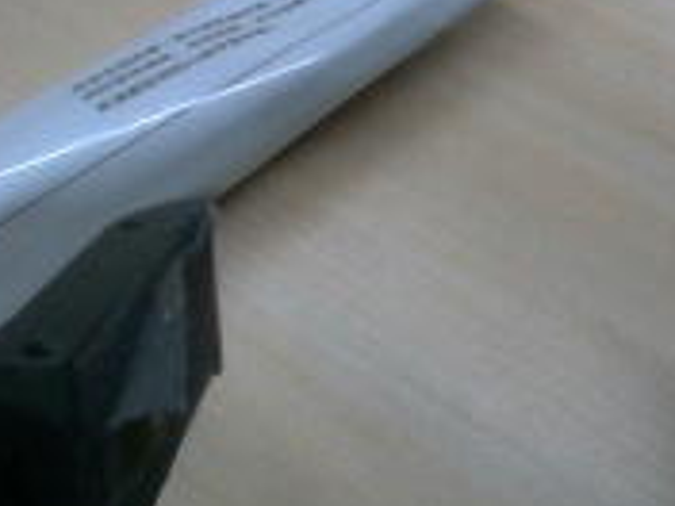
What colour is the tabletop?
The tabletop is light brown.
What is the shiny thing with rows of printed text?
A white tube or packet
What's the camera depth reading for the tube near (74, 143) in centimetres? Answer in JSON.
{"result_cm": 12.2}
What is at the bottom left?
It is a dark gripper finger with small holes in it.
